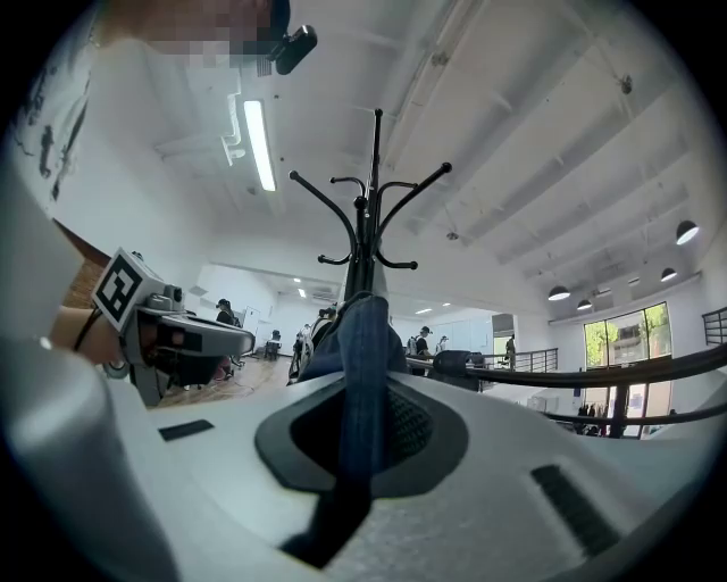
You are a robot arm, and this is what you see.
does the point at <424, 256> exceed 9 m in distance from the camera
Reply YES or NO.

NO

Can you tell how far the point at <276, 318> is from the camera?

5.02 m

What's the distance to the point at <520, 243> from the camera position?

3.40 m

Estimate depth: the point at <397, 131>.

1.56 m

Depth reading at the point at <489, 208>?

2.70 m

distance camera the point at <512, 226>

2.96 m

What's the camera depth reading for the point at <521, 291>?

4.17 m

